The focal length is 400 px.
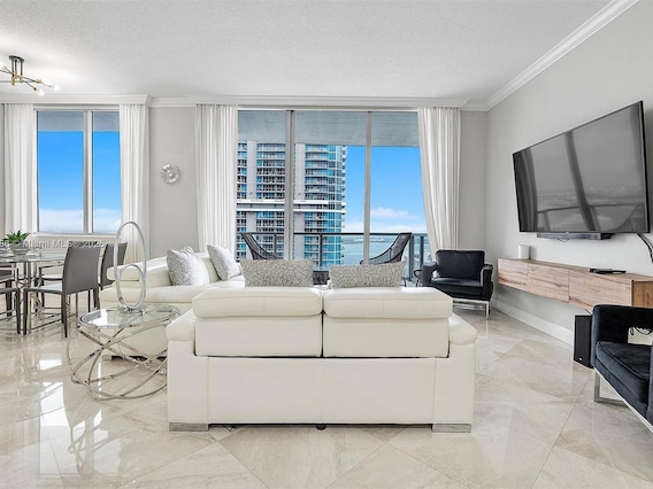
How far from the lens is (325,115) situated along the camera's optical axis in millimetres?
5969

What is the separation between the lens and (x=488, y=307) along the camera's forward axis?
476 centimetres

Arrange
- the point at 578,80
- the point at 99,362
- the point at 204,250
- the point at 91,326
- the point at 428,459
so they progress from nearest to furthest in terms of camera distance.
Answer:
the point at 428,459
the point at 91,326
the point at 99,362
the point at 578,80
the point at 204,250

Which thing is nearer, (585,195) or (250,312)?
(250,312)

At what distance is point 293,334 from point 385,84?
401 centimetres

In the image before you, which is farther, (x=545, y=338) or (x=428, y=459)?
(x=545, y=338)

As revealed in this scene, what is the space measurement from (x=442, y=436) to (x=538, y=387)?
3.63 feet

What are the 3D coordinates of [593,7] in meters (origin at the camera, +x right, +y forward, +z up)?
(2.17, 3.24, 1.93)

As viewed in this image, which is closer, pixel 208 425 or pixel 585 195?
pixel 208 425

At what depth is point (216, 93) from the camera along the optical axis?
5507mm

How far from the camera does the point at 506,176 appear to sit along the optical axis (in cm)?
519

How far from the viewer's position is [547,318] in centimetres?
423

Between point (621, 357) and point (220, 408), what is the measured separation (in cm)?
205

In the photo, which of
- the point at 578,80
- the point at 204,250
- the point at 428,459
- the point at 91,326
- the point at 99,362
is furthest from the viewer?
the point at 204,250

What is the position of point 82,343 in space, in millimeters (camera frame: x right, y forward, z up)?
(-2206, 3597, -897)

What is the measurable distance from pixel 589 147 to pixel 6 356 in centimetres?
507

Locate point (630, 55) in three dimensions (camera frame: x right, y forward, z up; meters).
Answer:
(2.35, 3.09, 1.46)

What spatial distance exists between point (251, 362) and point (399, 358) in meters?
0.74

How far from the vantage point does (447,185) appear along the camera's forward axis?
572 centimetres

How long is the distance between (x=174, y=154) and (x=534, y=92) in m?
4.79

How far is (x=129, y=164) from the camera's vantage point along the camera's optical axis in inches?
227

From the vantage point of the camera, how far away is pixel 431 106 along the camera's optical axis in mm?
5645

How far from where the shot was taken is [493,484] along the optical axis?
1631 millimetres
